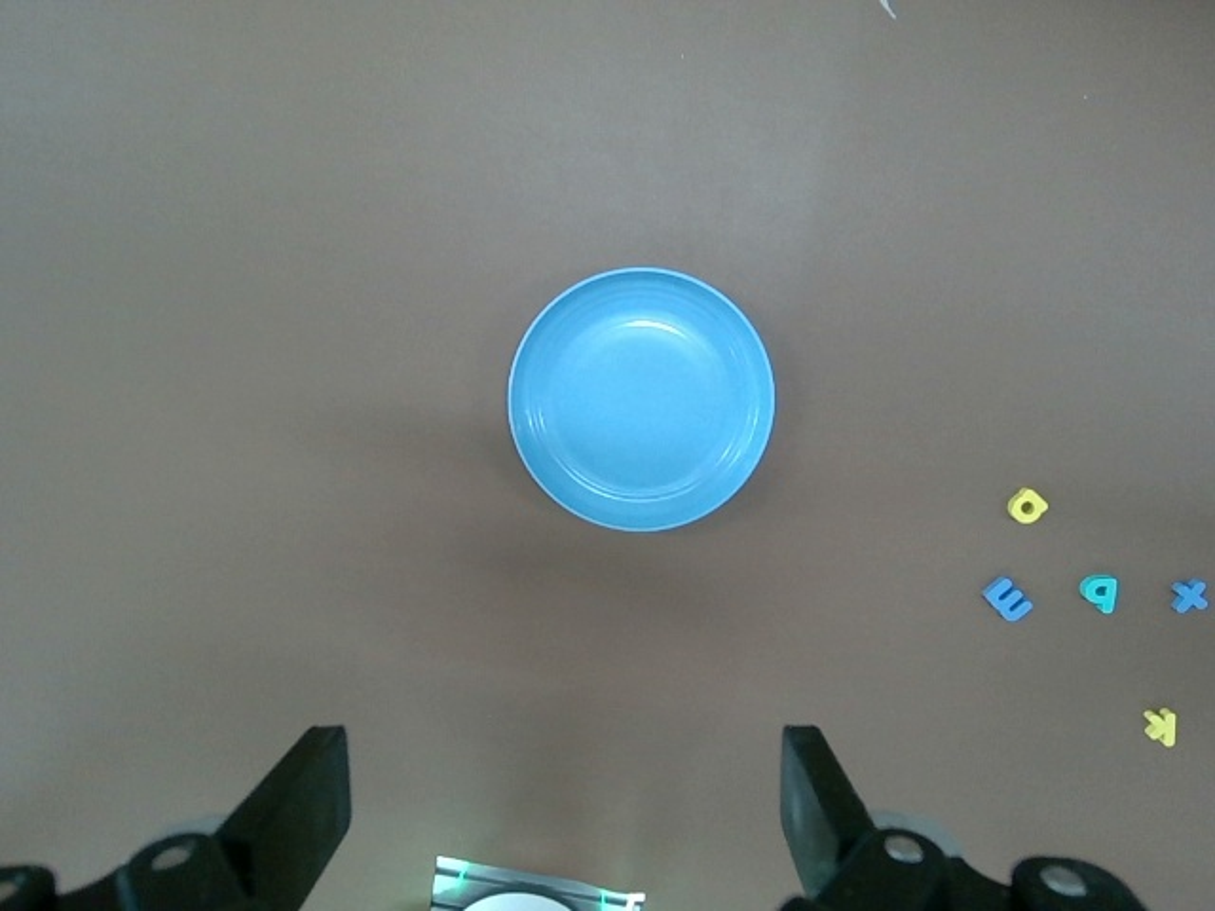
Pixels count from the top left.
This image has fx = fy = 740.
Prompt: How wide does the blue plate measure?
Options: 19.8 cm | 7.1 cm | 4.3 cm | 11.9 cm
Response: 19.8 cm

